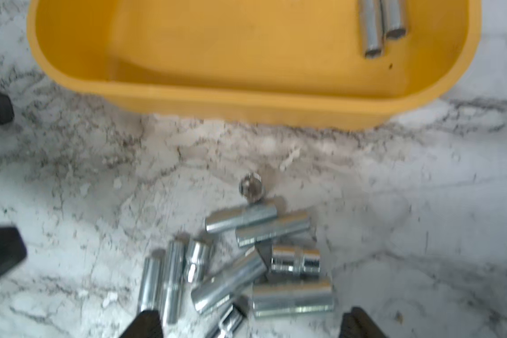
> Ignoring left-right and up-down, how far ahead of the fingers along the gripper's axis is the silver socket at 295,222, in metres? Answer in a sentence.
The remaining forward travel before the fingers are even with the silver socket at 295,222 is 0.094 metres.
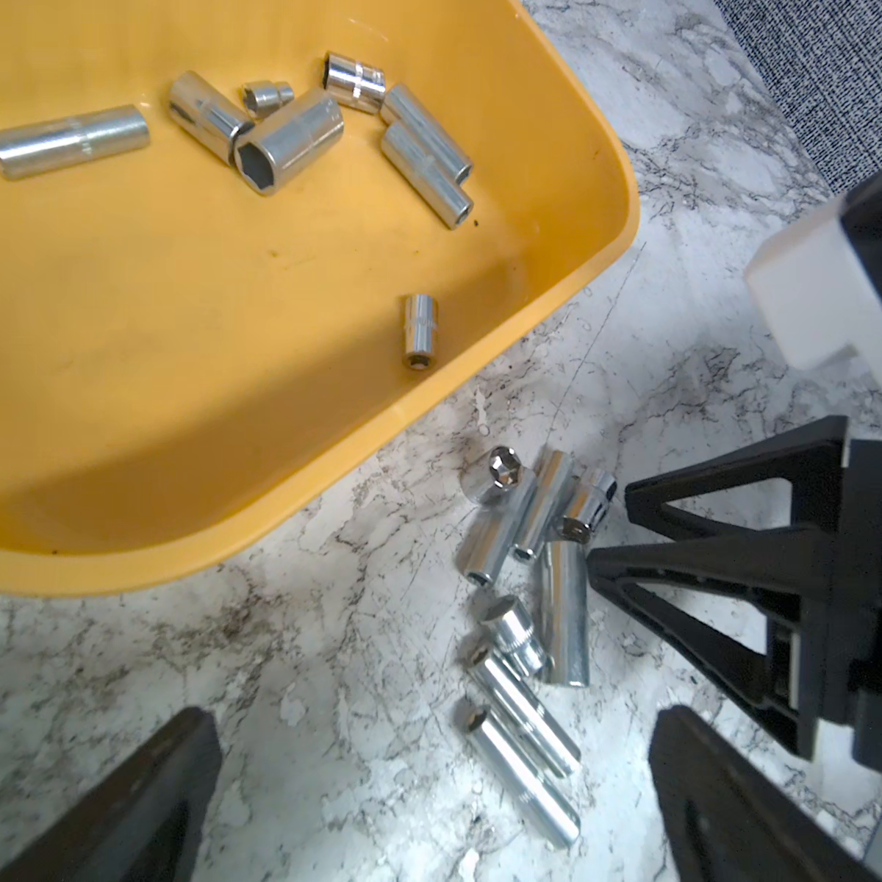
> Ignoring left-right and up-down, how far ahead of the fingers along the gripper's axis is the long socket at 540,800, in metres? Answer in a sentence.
The remaining forward travel before the fingers are even with the long socket at 540,800 is 0.026 metres.
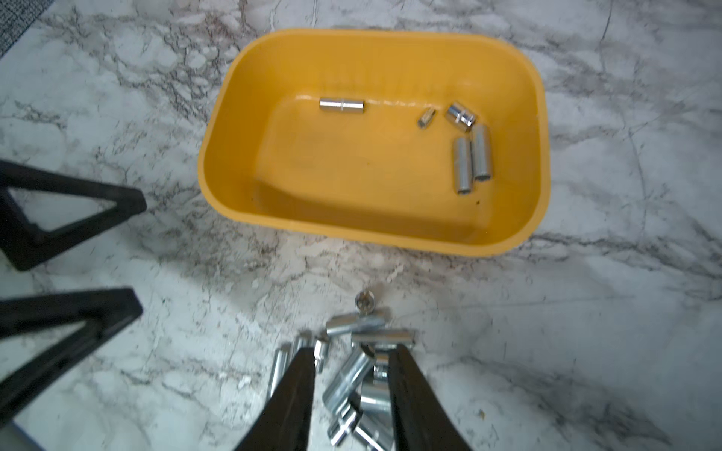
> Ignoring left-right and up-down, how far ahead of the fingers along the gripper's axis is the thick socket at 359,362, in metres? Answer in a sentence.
The remaining forward travel before the fingers are even with the thick socket at 359,362 is 0.060 metres.
